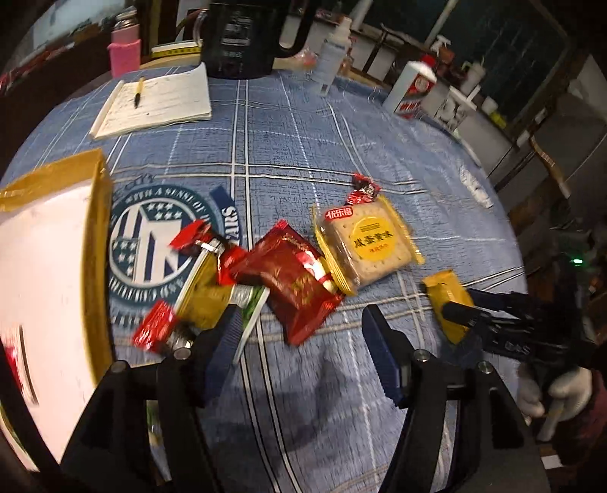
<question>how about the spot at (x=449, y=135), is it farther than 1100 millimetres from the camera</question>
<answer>No.</answer>
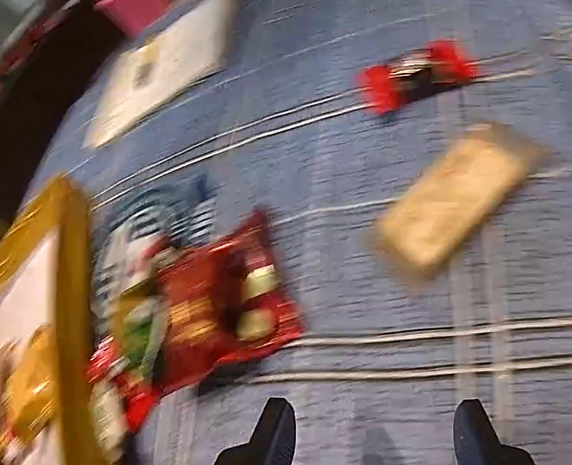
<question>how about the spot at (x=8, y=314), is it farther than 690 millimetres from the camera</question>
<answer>No.</answer>
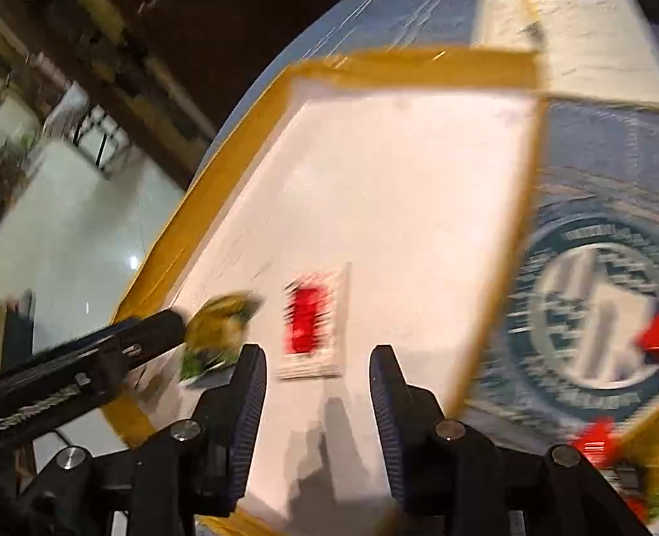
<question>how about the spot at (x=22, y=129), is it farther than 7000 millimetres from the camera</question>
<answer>No.</answer>
